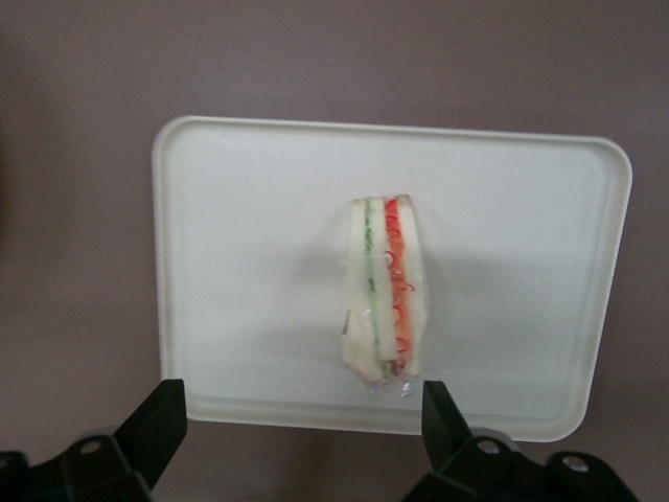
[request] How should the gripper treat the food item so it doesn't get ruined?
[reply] Grip it gently by its sides so the soft layers don't get squashed.
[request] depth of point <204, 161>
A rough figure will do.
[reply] Around 33 centimetres
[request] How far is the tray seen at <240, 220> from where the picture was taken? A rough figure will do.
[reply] Around 34 centimetres
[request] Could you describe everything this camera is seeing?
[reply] A pale, rounded-corner tray rests on a plain brownish surface, with a wrapped sandwich lying near its middle. The sandwich shows white layers with green and orange-red fillings. Two black gripper fingers reach in from the bottom edge.
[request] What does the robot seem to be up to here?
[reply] Probably picking up or placing food
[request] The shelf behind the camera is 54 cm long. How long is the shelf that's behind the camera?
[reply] 54 cm
